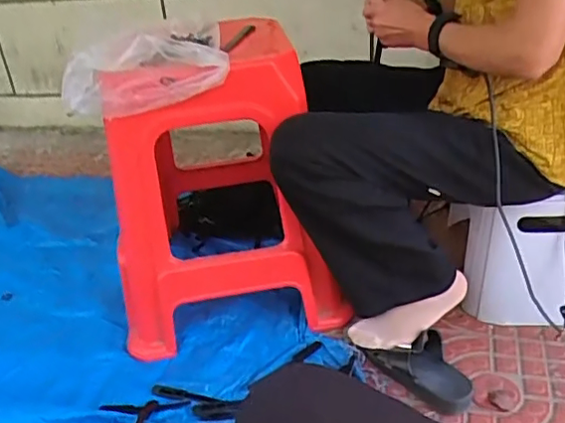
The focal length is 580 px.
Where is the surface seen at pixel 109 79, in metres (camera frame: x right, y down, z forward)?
(-0.251, -0.192, 0.841)

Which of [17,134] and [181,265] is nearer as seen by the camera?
[181,265]

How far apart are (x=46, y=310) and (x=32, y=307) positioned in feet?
0.134

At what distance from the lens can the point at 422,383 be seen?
0.897 m

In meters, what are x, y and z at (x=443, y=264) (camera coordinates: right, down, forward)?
(0.261, 0.087, 0.940)

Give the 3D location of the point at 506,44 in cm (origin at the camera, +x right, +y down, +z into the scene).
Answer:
(28.1, -21.0, 72.4)

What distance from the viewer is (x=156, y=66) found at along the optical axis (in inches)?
34.55

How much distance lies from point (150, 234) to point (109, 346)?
270mm

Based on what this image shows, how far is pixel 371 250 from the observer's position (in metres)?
0.906

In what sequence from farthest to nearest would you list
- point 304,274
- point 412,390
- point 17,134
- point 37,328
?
point 17,134 > point 37,328 > point 304,274 > point 412,390

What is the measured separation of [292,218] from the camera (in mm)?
971

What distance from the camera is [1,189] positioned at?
1.666 metres

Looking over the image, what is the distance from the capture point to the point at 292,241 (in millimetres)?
1001

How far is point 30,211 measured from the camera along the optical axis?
1.559m

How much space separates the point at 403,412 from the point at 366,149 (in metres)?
0.486

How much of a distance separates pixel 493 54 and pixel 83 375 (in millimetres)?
846

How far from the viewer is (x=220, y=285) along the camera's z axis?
0.996m

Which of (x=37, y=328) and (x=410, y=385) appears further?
(x=37, y=328)

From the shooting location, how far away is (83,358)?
1.058 metres

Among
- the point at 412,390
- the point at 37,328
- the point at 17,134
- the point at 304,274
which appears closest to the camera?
the point at 412,390

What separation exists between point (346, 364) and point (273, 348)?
14.6 centimetres

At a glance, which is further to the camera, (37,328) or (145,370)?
(37,328)

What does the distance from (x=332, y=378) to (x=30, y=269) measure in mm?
1107
